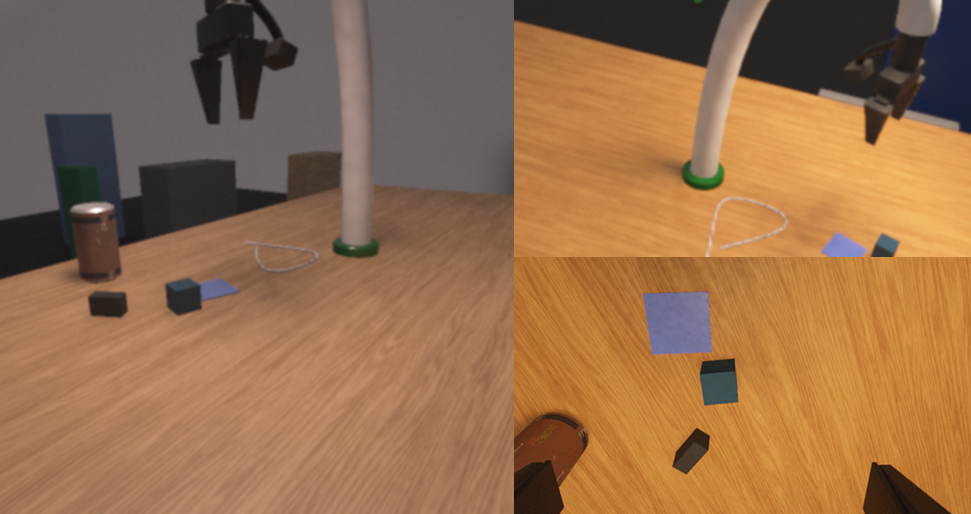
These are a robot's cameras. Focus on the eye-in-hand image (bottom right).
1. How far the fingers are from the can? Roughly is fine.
around 0.29 m
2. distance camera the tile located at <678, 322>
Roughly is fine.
around 0.32 m
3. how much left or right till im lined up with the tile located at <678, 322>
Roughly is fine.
0.06 m to the left
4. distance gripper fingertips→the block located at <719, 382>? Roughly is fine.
around 0.22 m
